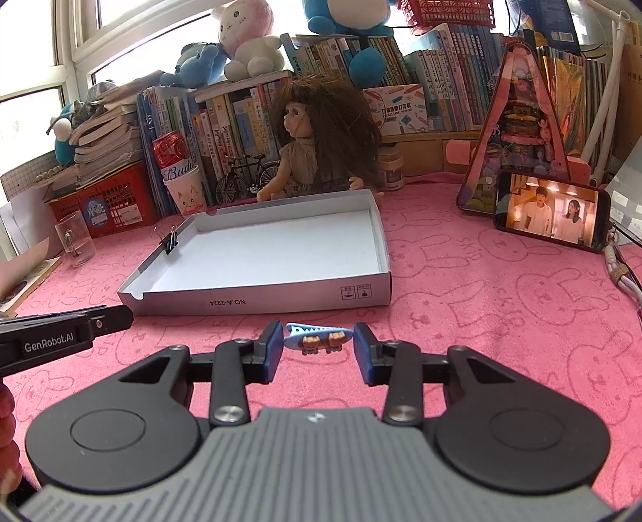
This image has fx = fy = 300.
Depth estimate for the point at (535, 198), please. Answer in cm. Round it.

30

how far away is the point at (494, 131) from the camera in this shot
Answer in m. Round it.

0.31

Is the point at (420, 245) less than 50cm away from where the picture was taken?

Yes.

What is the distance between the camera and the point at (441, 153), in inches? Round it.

21

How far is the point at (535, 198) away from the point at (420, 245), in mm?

170

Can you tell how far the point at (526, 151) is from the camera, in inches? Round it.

12

